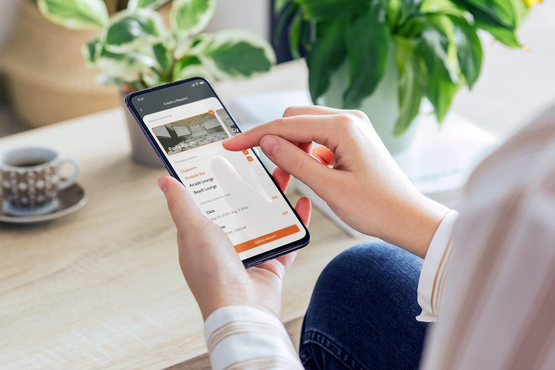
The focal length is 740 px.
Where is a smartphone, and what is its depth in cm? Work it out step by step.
Pixel: (218, 168)
Endpoints: (153, 89), (285, 252)
Span in pixels = √((285 − 153)² + (252 − 89)²) = 210 px
Actual span ≈ 14.5 cm
Depth = focal length × actual span ÷ span in pixels = 740 × 14.5 ÷ 210 = 51.1 cm
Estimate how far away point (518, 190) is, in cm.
30.5
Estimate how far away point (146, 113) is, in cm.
52.4
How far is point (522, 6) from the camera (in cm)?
61.8
